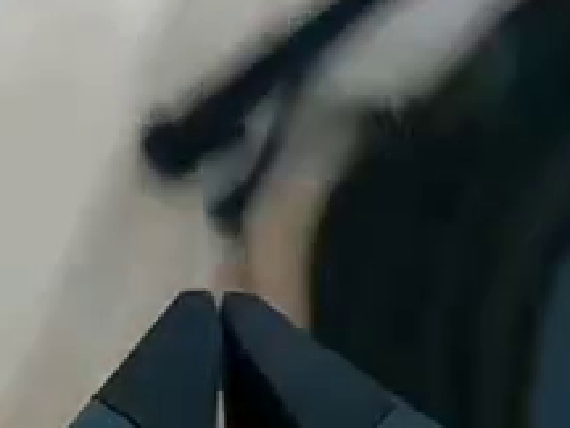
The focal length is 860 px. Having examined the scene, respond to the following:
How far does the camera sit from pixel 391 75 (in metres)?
0.282

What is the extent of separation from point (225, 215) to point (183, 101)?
37 millimetres

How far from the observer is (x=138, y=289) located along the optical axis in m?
0.239

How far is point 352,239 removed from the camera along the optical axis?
250 millimetres

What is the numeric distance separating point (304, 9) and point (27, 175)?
0.343 feet

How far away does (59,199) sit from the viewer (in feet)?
0.781

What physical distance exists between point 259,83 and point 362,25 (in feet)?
0.149

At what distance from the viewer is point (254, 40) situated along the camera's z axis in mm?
269

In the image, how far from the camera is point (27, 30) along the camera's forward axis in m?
0.248

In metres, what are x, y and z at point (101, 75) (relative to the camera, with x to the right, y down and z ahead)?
(-0.055, -0.042, 0.251)

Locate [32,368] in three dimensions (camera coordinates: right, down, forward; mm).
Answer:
(-68, 42, 225)

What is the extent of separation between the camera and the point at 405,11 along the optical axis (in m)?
0.290

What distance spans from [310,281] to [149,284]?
4.7cm

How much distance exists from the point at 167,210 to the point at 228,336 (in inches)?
6.25

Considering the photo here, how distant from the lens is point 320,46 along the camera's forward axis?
273mm

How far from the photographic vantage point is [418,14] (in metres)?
0.291

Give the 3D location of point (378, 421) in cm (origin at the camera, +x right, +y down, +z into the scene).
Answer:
(0.7, 1.7, 7.3)
